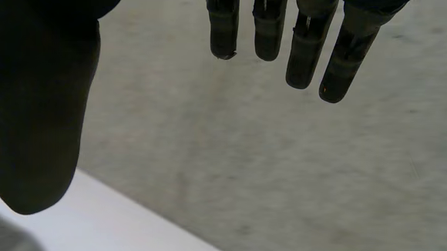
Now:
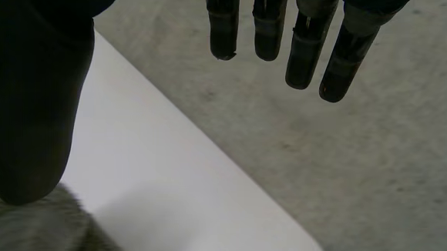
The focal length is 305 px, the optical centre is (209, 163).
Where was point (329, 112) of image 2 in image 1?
[368, 218]
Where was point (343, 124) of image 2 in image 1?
[386, 225]
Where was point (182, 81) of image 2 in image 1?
[215, 223]
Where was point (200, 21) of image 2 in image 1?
[218, 167]
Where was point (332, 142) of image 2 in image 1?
[382, 246]
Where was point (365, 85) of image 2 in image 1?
[393, 184]
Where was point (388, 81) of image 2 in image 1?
[414, 175]
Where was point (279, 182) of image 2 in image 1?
out of view
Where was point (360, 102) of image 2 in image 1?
[394, 200]
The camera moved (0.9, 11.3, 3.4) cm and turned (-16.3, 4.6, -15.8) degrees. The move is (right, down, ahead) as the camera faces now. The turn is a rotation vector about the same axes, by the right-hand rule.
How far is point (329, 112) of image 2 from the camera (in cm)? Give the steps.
Match in image 1: (368, 218)
Lens distortion: small
With the camera's turn undone = (368, 218) rotated by (16.3, -4.6, 15.8) degrees = (326, 167)
Parallax in y = 167 - 112 = 55 px
Pixels from centre = 167 - 163 = 4 px
Depth = (focal length * move down - pixels from centre * move ahead) / parallax = (305 * 11.3 - 4 * 3.4) / 55 = (3446.5 - 13.6) / 55 = 3432.9 / 55 = 62.4 cm
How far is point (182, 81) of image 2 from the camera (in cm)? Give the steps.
Match in image 1: (215, 223)
Lens distortion: small
With the camera's turn undone = (215, 223) rotated by (16.3, -4.6, 15.8) degrees = (186, 132)
Parallax in y = 132 - 81 = 51 px
Pixels from centre = 132 - 163 = -31 px
Depth = (focal length * move down - pixels from centre * move ahead) / parallax = (305 * 11.3 - (-31) * 3.4) / 51 = (3446.5 - (-105.4)) / 51 = 3551.9 / 51 = 69.6 cm
